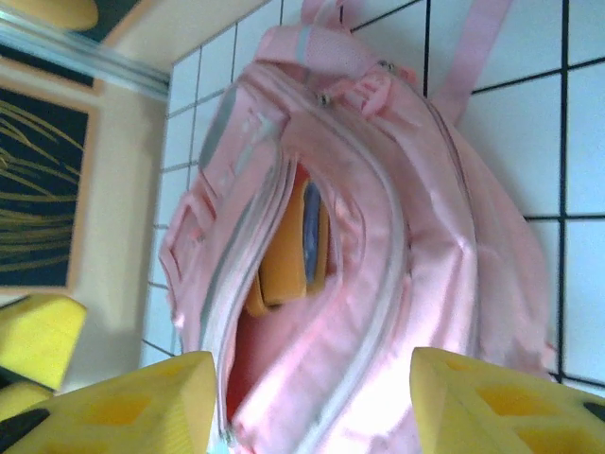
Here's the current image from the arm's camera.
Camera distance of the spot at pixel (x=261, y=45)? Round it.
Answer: 15 in
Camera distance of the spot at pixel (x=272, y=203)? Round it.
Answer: 9 in
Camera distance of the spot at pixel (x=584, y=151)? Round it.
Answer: 9 in
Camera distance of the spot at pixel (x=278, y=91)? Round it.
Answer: 13 in
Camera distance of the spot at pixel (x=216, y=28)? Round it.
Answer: 22 in
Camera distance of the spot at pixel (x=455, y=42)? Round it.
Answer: 12 in
